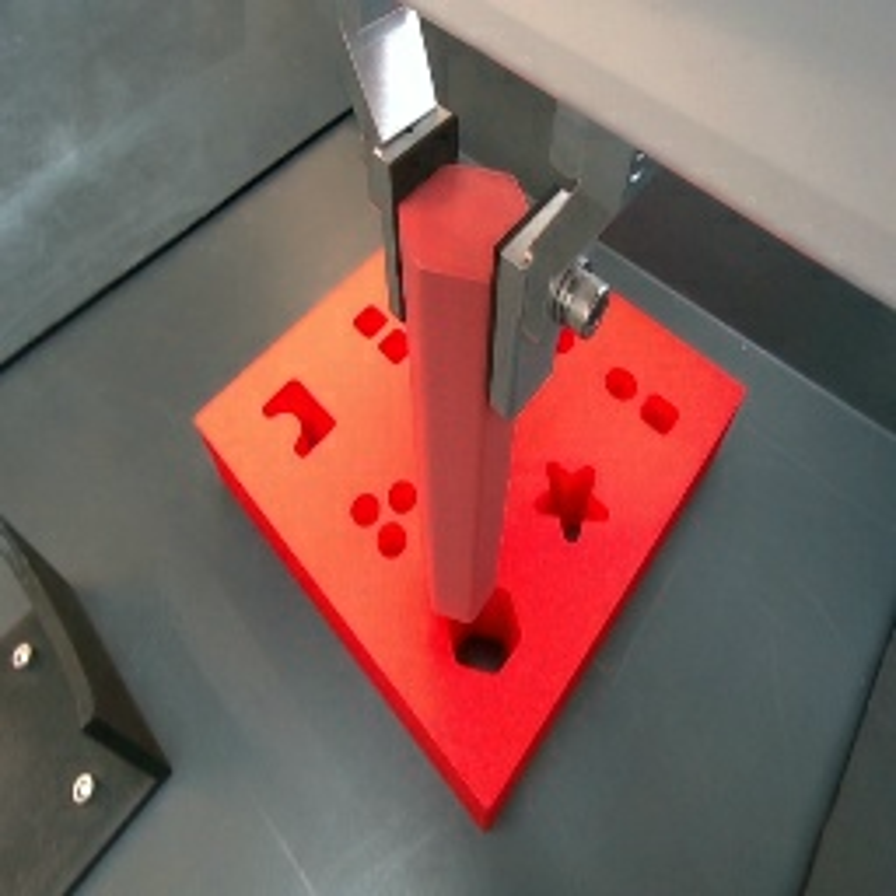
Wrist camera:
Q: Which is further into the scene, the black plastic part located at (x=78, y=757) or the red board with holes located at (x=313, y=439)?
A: the red board with holes
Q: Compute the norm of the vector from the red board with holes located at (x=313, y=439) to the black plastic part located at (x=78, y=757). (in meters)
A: ~0.175 metres
